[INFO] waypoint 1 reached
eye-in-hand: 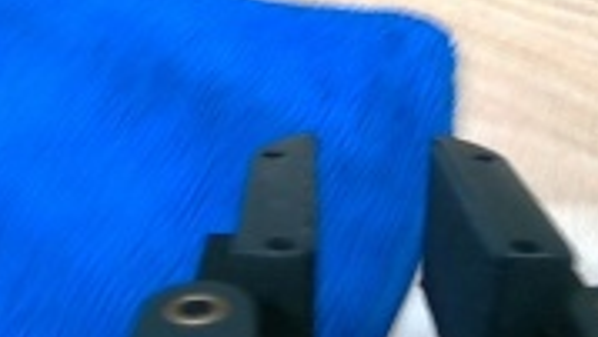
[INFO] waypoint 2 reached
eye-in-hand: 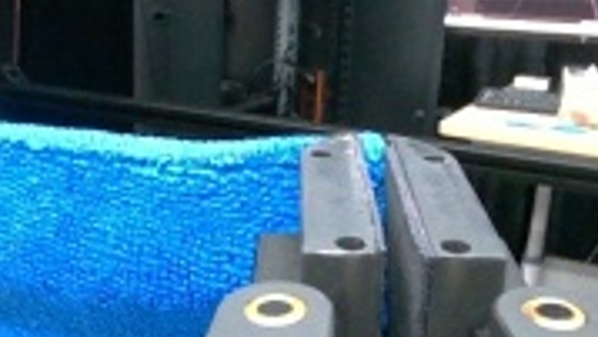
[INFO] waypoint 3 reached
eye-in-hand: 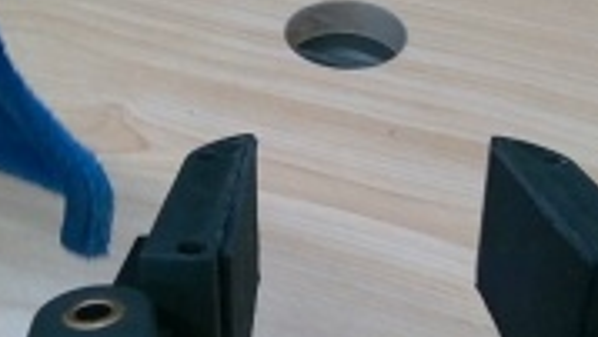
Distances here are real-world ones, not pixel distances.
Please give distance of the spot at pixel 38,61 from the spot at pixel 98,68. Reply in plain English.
~2.4 cm

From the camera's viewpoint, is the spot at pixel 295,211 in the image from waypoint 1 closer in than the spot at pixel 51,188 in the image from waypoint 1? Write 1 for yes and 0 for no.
1

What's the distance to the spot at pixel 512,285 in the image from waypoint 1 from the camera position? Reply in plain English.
The camera is 7.6 cm from the spot at pixel 512,285 in the image from waypoint 1.

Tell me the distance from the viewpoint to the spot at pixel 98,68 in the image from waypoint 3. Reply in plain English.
28.0 cm.

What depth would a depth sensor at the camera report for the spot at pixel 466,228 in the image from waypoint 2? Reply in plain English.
I'd estimate 8.4 cm.

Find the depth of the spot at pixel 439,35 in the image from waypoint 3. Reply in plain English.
The spot at pixel 439,35 in the image from waypoint 3 sits about 29.8 cm away.

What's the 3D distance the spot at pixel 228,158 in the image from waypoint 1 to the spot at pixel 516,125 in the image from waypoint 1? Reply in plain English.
I'd say 6.2 cm.

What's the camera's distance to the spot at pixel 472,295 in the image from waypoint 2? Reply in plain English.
The depth is 7.8 cm.

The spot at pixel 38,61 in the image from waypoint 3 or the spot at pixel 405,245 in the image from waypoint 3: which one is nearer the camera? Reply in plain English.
Going with the spot at pixel 405,245 in the image from waypoint 3.

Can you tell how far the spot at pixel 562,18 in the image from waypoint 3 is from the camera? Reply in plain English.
The depth is 30.6 cm.

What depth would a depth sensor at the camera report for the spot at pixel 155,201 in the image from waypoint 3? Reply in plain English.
Its depth is about 23.0 cm.

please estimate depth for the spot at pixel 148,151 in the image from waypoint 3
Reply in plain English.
I'd say 24.7 cm.

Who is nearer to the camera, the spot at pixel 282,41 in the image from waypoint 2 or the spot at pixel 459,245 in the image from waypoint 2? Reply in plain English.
The spot at pixel 459,245 in the image from waypoint 2 sits closer.

